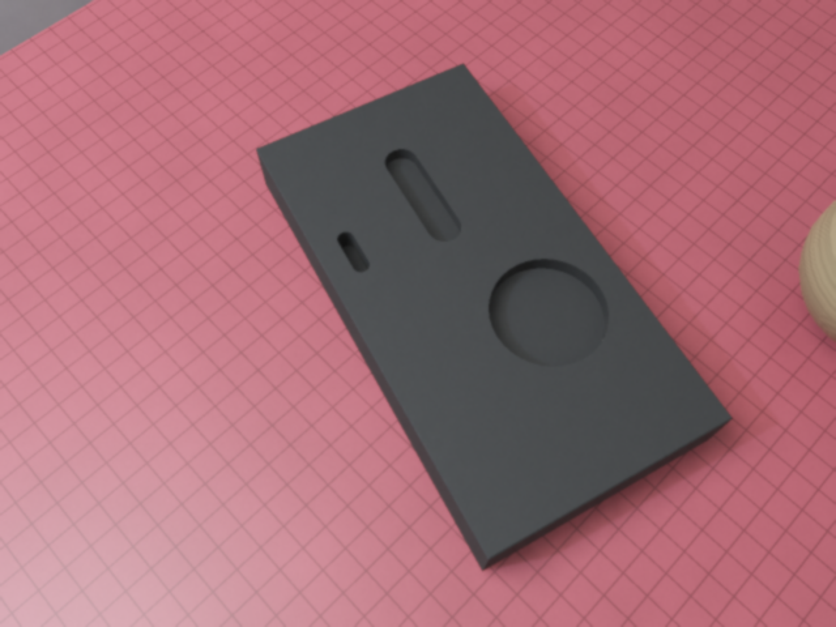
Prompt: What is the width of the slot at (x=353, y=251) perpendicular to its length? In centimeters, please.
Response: 0.7

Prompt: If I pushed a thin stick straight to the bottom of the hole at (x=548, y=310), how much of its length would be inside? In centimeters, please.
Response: 0.8

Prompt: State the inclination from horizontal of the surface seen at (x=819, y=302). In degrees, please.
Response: 83

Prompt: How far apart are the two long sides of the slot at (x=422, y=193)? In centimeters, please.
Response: 1.4

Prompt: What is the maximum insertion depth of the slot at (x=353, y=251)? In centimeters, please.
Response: 1.1

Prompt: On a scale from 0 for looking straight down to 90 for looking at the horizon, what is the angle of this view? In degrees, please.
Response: 26

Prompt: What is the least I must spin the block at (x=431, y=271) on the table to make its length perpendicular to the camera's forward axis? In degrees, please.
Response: 61

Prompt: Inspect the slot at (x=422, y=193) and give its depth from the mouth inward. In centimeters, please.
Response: 0.7

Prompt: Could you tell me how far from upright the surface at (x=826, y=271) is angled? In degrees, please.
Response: 13

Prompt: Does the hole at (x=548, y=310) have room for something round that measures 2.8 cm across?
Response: Yes.

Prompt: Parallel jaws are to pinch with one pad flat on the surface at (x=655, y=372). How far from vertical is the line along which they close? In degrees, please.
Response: 0

